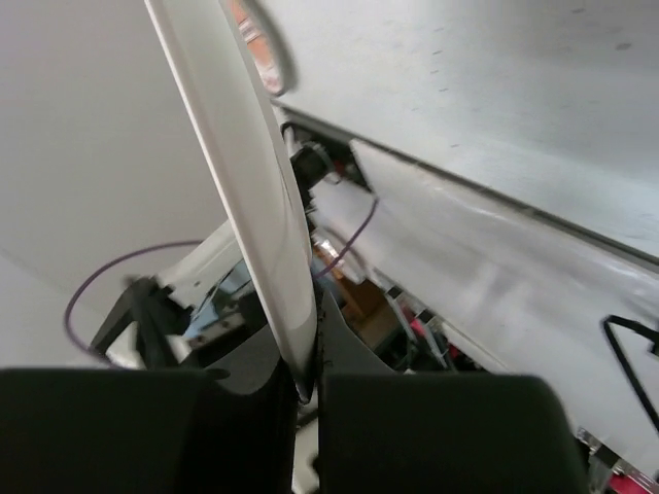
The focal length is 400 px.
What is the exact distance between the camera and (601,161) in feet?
0.919

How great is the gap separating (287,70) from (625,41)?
0.444 m

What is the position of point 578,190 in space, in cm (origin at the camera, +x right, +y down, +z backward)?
(19.8, -5.0, -31.8)

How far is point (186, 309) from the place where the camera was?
1.970ft

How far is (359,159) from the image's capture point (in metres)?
0.599

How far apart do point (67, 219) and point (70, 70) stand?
28.2 cm

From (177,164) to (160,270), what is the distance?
0.255 metres

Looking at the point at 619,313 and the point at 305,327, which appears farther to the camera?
the point at 619,313

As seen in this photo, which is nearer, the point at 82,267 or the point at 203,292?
the point at 203,292

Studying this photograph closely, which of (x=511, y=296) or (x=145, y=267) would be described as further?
(x=145, y=267)

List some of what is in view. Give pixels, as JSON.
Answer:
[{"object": "ringed plate", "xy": [248, 185]}]

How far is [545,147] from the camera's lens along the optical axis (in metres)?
0.312

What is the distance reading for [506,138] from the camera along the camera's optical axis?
0.337 metres

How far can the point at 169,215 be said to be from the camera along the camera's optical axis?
36.19 inches

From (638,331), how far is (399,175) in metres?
0.312

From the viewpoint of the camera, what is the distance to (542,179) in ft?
1.116

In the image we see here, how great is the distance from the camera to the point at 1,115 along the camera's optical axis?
2.188ft

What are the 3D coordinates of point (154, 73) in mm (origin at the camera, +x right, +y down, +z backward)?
(-339, -348, -774)
